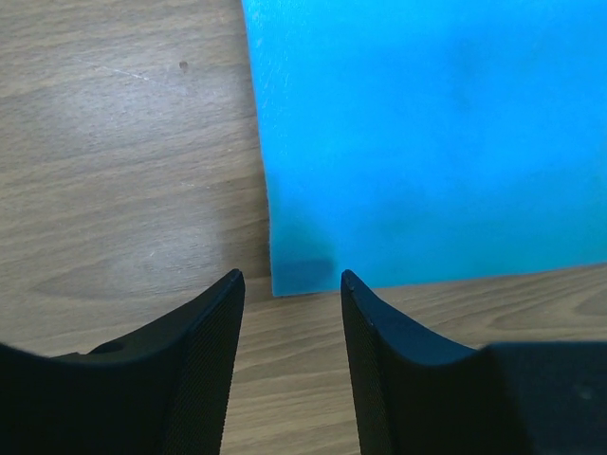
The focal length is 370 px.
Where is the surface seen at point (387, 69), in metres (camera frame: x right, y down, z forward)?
(0.031, -0.062, 0.140)

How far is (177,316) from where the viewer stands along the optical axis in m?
0.096

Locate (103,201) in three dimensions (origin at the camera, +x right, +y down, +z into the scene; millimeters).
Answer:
(-85, -13, 156)

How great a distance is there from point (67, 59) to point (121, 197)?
0.055m

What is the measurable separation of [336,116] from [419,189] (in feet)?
0.152

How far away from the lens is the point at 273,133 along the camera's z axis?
145 mm

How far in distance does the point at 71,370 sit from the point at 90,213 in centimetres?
13.3

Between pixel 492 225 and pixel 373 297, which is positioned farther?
pixel 492 225

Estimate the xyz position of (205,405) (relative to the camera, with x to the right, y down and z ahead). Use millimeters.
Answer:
(-26, 45, 96)

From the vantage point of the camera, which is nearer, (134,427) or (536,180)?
(134,427)

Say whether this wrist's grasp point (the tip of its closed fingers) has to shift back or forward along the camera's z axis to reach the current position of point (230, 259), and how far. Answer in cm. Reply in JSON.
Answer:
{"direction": "forward", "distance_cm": 1.9}

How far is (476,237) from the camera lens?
6.48 inches

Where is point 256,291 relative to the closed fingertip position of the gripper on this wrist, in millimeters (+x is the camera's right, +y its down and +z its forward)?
(-17, 9, 25)

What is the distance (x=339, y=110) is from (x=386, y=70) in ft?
0.075

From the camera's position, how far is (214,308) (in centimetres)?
10.4

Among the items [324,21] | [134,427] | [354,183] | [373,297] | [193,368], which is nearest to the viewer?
[134,427]

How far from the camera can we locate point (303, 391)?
19.6 cm

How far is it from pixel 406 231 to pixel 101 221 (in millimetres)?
132

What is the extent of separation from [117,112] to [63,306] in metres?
0.094

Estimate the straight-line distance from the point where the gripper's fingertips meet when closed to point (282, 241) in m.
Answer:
0.019

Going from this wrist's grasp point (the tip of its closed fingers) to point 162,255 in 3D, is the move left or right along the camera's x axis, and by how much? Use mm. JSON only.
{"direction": "left", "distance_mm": 58}

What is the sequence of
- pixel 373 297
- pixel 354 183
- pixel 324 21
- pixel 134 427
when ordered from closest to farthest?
pixel 134 427
pixel 373 297
pixel 324 21
pixel 354 183

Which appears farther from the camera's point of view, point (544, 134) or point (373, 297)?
point (544, 134)

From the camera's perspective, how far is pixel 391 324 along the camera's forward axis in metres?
0.089

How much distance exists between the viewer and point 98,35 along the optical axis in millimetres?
135

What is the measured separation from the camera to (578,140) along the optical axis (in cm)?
15.2

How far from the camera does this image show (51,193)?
6.03 inches
